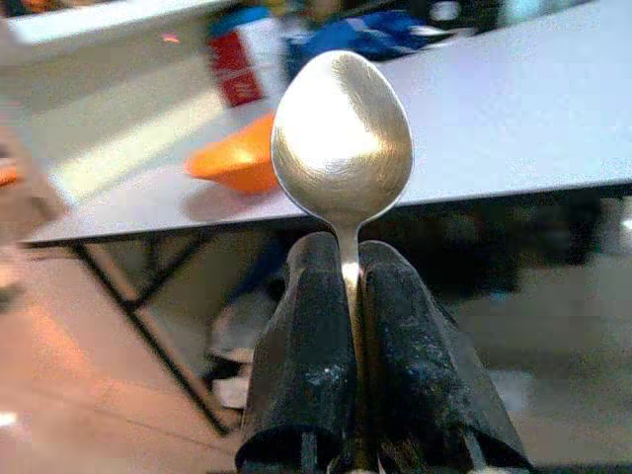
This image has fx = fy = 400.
distance from camera to the silver spoon at (341, 138)? Tell me briefly.
Looks like 11.3 cm.

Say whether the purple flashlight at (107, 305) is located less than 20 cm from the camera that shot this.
I can't answer that: there isn't a purple flashlight in the photo.

I'm trying to tell which is farther from the camera, point (189, 128) or point (389, 111). Tell me briefly.
Probably point (189, 128).

How far is point (394, 146) from me, looking through this camera? Tell me briefly.
That's 11.2 cm.

